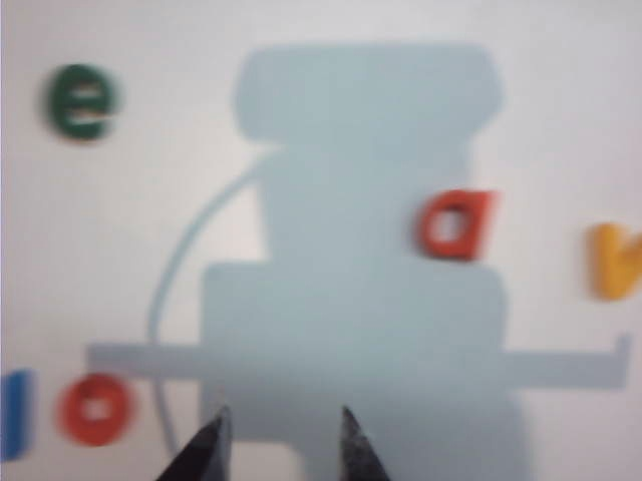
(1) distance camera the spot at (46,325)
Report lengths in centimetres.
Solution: Estimated at 16 cm.
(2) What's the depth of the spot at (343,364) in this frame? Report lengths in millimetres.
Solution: 157 mm from the camera.
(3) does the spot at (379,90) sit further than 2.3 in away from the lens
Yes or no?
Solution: yes
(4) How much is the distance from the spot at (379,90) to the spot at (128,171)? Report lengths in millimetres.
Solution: About 86 mm.
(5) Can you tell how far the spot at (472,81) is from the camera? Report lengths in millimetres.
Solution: 144 mm from the camera.
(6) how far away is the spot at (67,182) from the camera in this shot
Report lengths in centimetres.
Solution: I'd estimate 15 cm.
